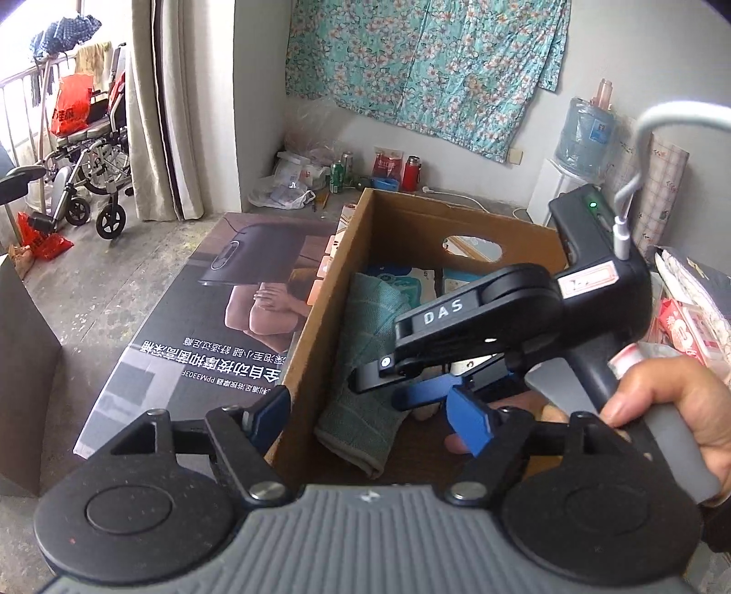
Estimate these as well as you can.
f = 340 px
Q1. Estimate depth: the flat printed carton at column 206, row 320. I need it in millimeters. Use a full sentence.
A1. From the viewpoint of this photo, the flat printed carton at column 206, row 320 is 439 mm away.

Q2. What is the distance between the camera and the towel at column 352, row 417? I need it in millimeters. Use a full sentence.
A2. In camera coordinates, the towel at column 352, row 417 has a depth of 250 mm.

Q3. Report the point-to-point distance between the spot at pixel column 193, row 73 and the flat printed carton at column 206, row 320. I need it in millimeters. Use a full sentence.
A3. The vector from the spot at pixel column 193, row 73 to the flat printed carton at column 206, row 320 has a length of 1193 mm.

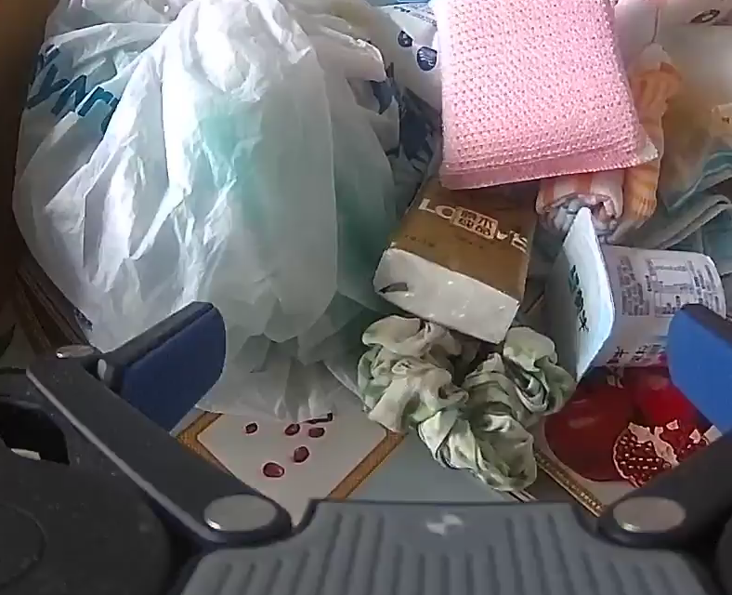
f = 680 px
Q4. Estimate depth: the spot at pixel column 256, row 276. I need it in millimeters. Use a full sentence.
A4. From the viewpoint of this photo, the spot at pixel column 256, row 276 is 245 mm away.

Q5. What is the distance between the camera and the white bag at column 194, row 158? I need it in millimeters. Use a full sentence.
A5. In camera coordinates, the white bag at column 194, row 158 has a depth of 243 mm.

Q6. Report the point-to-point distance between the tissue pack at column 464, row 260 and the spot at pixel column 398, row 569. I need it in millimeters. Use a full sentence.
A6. The vector from the tissue pack at column 464, row 260 to the spot at pixel column 398, row 569 has a length of 222 mm.

